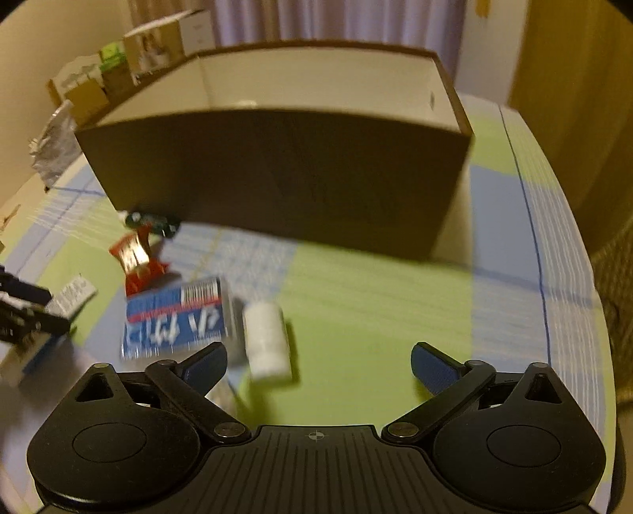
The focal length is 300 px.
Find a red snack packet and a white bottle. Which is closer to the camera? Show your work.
Red snack packet: pixel (141, 268), depth: about 21.3 cm
White bottle: pixel (264, 329), depth: about 17.5 cm
Depths: 17.5 < 21.3
Answer: white bottle
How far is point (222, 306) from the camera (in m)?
0.18
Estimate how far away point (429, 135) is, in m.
0.14
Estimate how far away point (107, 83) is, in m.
0.74
